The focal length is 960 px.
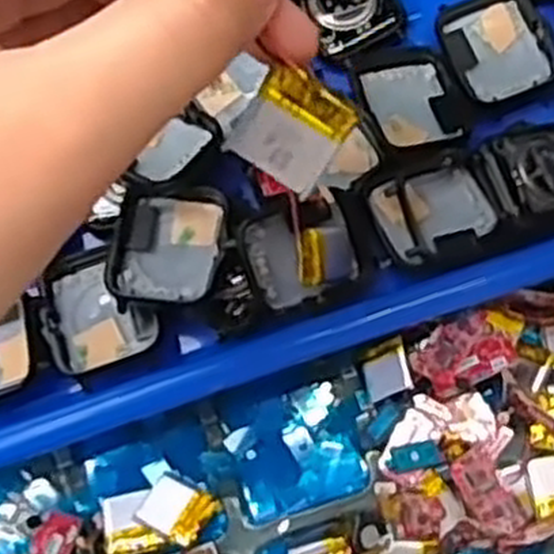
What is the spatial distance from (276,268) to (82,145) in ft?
0.579

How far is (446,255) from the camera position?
0.318m

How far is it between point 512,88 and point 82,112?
22.7cm

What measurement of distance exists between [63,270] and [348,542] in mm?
133

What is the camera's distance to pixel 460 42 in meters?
0.344

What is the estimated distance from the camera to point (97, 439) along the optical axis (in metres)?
0.332

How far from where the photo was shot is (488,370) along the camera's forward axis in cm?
30.7

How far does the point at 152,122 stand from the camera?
154 millimetres

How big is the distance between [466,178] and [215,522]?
0.144m

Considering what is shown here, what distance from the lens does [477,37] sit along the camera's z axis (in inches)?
13.64

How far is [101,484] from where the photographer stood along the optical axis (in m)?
0.330

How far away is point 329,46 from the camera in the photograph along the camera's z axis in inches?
13.59

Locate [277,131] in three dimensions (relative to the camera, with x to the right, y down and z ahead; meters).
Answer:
(0.000, -0.028, 0.186)

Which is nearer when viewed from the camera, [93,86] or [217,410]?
[93,86]

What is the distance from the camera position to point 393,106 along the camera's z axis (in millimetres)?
340

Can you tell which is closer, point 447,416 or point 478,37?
point 447,416

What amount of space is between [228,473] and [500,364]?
0.098 meters

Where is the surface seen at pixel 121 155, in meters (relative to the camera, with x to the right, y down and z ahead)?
(-0.024, -0.019, 0.153)

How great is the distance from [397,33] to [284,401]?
0.137 meters

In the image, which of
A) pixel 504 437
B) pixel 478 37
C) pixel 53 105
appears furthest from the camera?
pixel 478 37

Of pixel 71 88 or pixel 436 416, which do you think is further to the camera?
pixel 436 416

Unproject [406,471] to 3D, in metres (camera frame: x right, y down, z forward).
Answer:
(0.042, 0.063, 0.309)

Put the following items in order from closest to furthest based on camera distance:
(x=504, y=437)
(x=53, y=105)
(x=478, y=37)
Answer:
(x=53, y=105), (x=504, y=437), (x=478, y=37)
